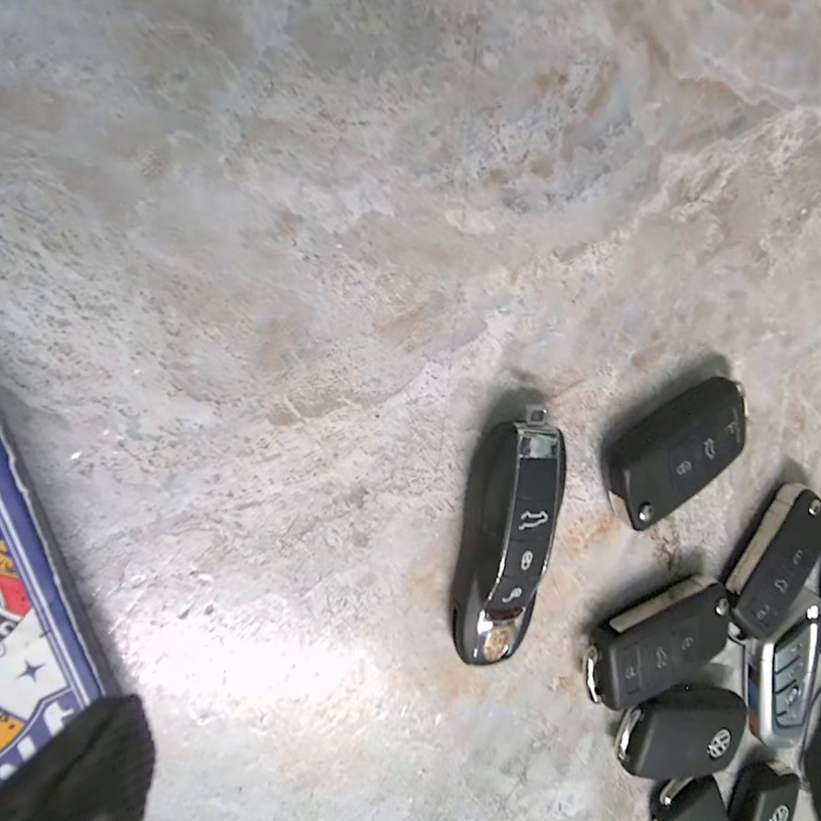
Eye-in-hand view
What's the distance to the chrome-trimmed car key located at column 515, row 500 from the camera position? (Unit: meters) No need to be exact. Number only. 0.21
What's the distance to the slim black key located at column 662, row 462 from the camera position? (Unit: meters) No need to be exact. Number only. 0.24
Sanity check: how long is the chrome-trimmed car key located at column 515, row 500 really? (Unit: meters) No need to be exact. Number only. 0.08
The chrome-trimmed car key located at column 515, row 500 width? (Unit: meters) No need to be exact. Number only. 0.03
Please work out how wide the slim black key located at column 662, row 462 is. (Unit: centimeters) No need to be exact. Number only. 3
